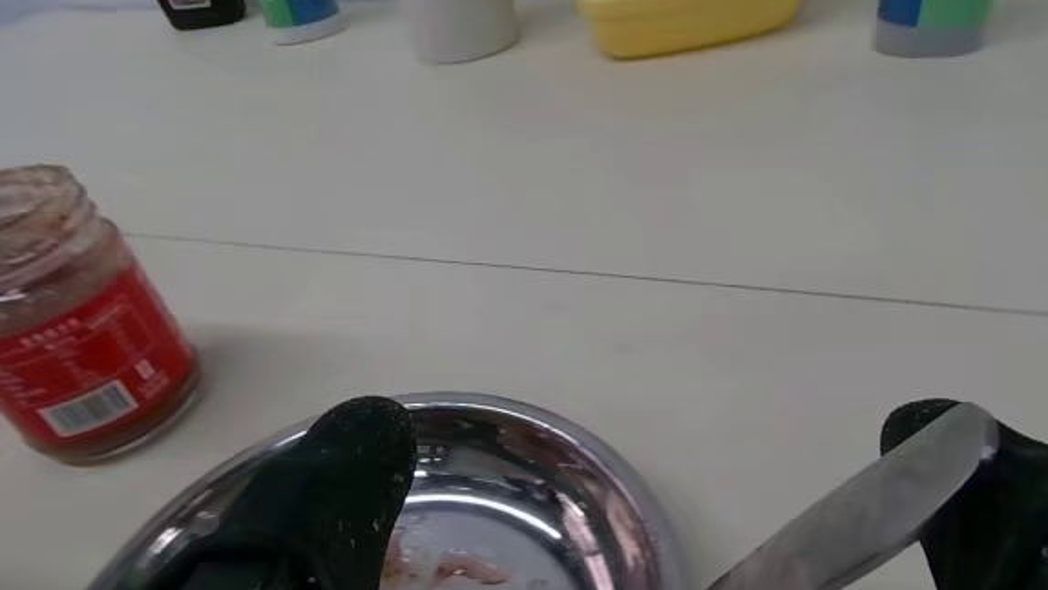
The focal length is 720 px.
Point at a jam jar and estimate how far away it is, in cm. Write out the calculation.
Pixel: (99, 368)
Edges: (99, 212), (99, 457)
Apparent span = 457 - 212 = 245 px
Actual span: about 8.1 cm
Depth = focal length * actual span / apparent span = 720 * 8.1 / 245 = 23.8 cm
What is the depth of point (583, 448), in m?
0.183
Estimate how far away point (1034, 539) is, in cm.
6.8
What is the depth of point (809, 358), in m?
0.235
